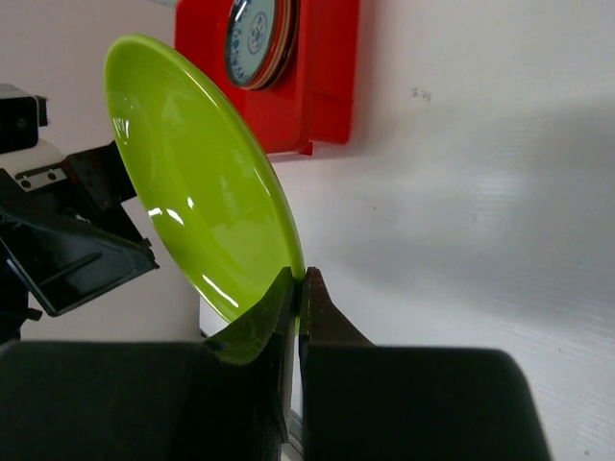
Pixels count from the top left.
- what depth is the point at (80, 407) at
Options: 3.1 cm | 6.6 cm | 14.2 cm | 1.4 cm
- 3.1 cm
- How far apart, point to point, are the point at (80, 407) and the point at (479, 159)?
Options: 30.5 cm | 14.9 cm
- 30.5 cm
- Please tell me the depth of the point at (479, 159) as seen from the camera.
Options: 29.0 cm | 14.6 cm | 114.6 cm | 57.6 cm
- 29.0 cm
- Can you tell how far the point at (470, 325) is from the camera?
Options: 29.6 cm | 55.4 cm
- 29.6 cm
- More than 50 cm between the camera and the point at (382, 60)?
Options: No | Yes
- No
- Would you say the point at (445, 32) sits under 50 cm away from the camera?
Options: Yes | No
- Yes
